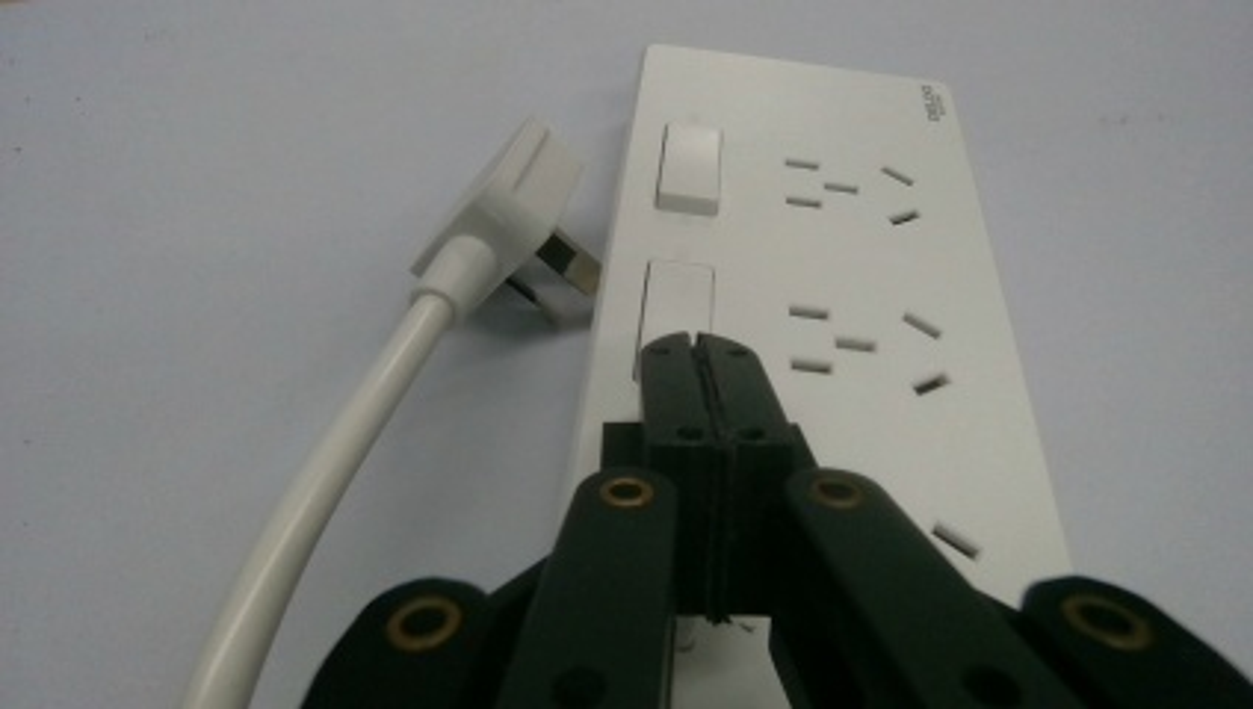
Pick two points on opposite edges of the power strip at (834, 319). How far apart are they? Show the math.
Physical span ≈ 8.4 cm
Endpoints: (605, 282), (1016, 350)
Apparent span = √((1016 − 605)² + (350 − 282)²) = 417 px
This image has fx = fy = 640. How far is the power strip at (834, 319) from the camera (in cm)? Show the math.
Distance = focal length × physical span / apparent span = 640 × 8.4 / 417 = 12.9 cm
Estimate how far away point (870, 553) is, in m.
0.06
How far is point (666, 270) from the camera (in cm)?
13.2
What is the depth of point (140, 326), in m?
0.14
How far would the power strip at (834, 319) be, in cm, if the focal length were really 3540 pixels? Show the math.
Distance = focal length × physical span / apparent span = 3540 × 8.4 / 417 = 71.3 cm
